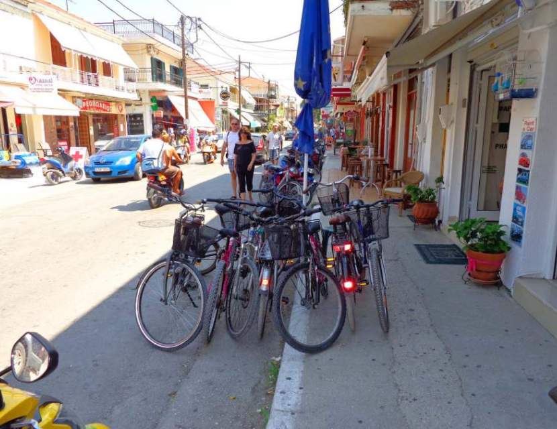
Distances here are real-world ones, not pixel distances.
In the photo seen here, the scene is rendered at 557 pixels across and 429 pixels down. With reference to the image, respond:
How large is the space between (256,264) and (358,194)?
7123 millimetres

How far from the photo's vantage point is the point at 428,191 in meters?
7.25

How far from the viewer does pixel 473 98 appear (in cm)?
652

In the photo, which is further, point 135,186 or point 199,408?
point 135,186

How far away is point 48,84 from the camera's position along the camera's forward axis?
19766mm

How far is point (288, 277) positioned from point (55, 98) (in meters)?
20.8

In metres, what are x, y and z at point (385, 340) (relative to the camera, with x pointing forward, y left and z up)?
(3.73, -0.89, -1.05)

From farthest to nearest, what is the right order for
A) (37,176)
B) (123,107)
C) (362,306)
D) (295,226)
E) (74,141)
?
(123,107) > (74,141) > (37,176) > (362,306) > (295,226)

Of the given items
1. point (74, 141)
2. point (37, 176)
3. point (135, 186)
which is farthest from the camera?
point (74, 141)

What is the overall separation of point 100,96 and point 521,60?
27070 mm

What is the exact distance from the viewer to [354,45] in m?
12.6

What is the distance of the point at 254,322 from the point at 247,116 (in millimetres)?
56365

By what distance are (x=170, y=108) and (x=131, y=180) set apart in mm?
22917

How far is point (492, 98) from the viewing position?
6.55 metres

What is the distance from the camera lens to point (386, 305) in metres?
3.89

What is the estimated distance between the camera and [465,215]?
276 inches

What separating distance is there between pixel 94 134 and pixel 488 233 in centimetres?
2897

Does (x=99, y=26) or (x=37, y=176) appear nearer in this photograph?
(x=37, y=176)

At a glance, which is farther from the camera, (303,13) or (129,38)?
(129,38)

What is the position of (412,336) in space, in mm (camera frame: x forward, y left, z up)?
(3785, -1130, -1028)

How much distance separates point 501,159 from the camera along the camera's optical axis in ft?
22.6

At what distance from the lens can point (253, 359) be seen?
11.9ft

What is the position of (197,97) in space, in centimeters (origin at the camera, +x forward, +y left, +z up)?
(3966, 715, 1035)
